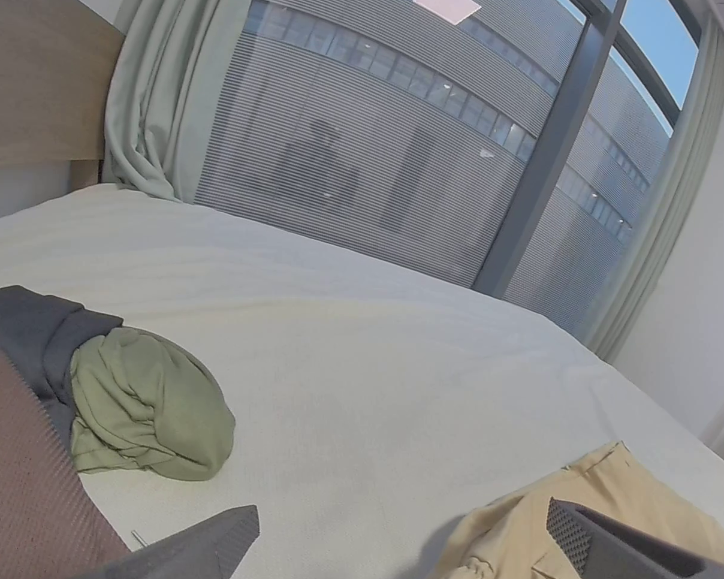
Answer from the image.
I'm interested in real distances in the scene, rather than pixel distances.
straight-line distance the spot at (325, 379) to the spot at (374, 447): 3.7 inches
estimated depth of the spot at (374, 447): 9.2 inches
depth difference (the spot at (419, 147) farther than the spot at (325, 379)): 35.3 inches
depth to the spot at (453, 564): 4.8 inches
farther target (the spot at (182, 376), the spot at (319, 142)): the spot at (319, 142)
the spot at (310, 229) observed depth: 47.7 inches
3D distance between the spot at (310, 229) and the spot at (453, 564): 46.5 inches
